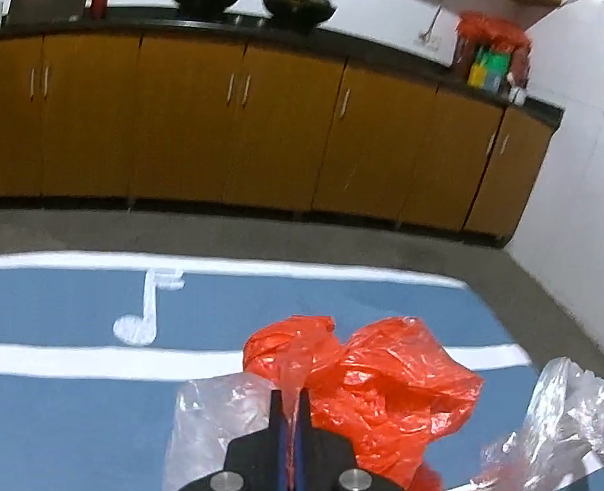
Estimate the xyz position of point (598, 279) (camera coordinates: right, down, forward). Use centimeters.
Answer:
(133.9, 9.8, 146.6)

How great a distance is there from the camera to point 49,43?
1130 millimetres

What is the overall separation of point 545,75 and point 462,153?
0.816 m

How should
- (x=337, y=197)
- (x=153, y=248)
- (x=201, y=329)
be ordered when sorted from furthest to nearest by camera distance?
(x=337, y=197)
(x=153, y=248)
(x=201, y=329)

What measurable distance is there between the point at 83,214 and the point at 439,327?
1.510m

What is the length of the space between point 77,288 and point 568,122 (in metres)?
2.170

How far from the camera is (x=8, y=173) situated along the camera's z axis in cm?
130.2

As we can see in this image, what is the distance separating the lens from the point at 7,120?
120.6 centimetres

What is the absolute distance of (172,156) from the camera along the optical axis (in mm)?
1472

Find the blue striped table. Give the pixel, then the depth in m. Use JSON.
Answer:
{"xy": [28, 434], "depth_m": 0.179}

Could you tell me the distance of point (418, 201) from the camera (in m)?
1.810

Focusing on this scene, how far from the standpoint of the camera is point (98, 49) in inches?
47.38

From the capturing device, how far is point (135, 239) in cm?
137.7

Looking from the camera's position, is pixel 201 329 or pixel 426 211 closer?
pixel 201 329

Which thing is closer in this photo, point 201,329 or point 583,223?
point 201,329

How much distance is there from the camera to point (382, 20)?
74.32 inches

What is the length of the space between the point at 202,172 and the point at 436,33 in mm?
1520

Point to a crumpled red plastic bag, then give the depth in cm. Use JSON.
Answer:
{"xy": [383, 394], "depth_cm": 14.1}

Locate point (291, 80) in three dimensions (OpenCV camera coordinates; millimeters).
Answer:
(-37, -623, 1435)

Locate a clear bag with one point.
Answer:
(219, 420)
